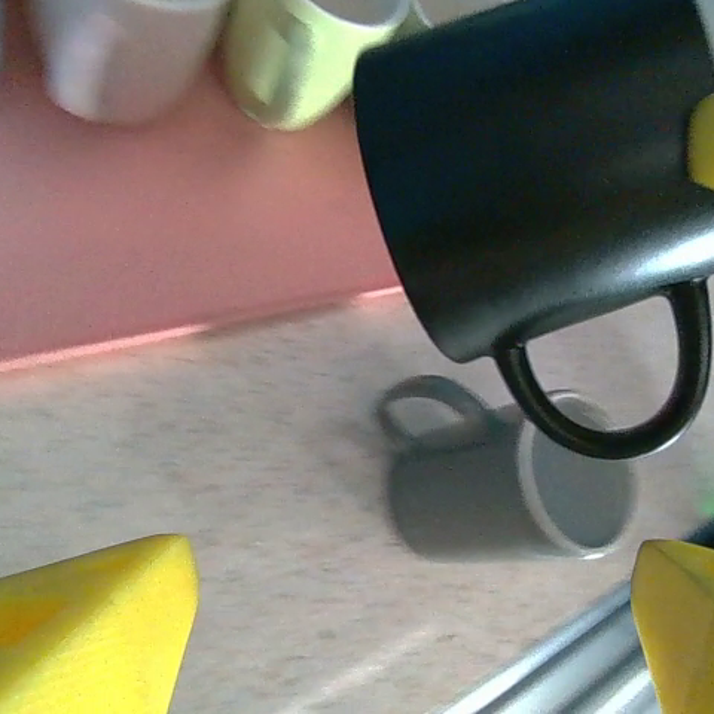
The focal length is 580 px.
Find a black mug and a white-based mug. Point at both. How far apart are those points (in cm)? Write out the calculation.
Black mug: pixel (525, 125), depth ≈ 11.5 cm
White-based mug: pixel (122, 58), depth ≈ 24.8 cm
Offset across the image ≈ 16.8 cm
Depth offset = 24.8 − 11.5 = 13.3 cm
Total distance = √(offset across the image² + depth offset²) = √(16.8² + 13.3²) = 21.4 cm
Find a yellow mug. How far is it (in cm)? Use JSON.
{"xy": [290, 51], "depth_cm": 27.6}
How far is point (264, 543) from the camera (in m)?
0.29
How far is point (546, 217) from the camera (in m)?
0.12
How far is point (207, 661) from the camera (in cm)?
26.1
